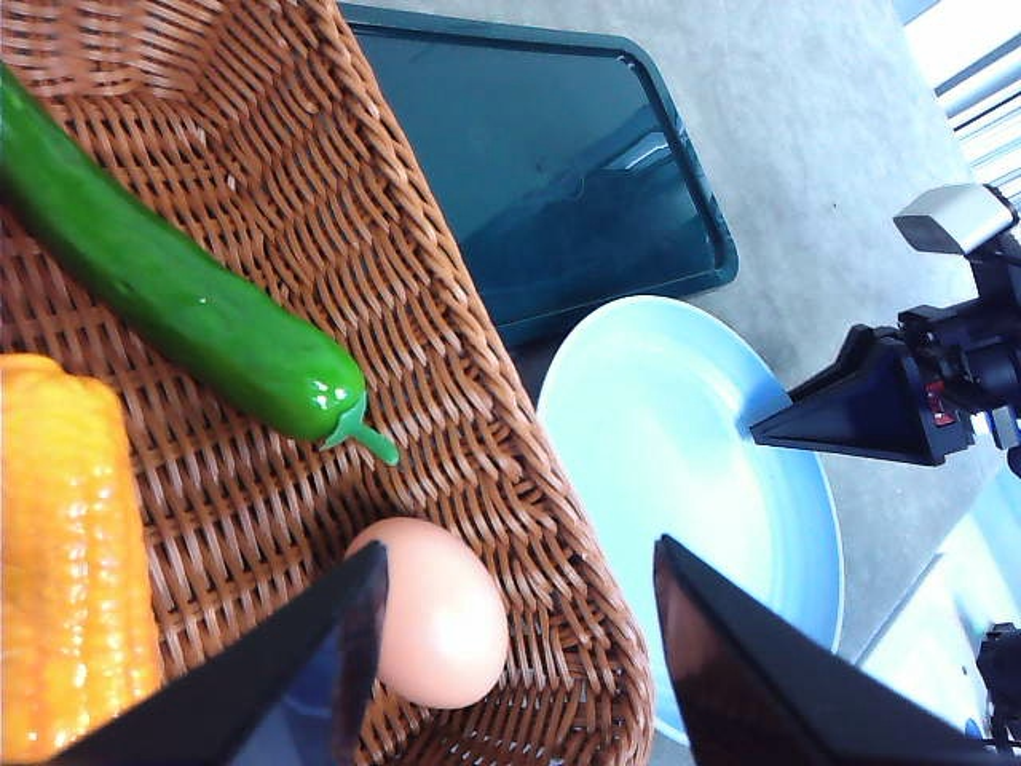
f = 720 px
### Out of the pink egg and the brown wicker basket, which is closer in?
Should be the pink egg.

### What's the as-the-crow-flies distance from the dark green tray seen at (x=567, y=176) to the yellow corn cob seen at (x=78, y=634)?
approx 30.6 centimeters

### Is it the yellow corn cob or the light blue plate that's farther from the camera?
The light blue plate is deeper.

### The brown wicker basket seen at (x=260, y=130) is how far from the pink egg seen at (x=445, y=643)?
Straight line: 18.0 centimeters.

